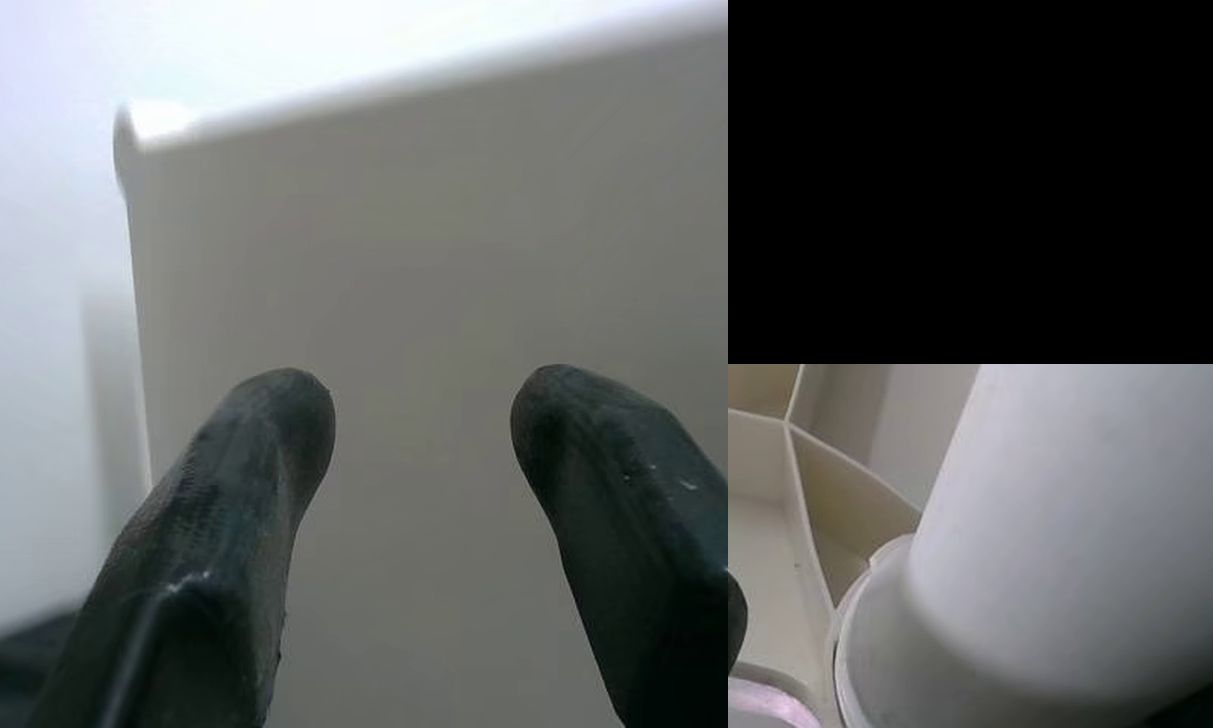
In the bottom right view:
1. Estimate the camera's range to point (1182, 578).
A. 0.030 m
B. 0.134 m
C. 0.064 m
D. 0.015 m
C
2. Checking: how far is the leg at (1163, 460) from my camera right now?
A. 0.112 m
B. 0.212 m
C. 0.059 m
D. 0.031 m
C
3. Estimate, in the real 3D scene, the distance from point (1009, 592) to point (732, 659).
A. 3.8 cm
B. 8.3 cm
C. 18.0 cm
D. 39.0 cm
A
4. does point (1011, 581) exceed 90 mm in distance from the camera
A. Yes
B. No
B
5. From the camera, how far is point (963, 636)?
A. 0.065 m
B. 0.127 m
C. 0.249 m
A
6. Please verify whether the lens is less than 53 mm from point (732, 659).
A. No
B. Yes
A
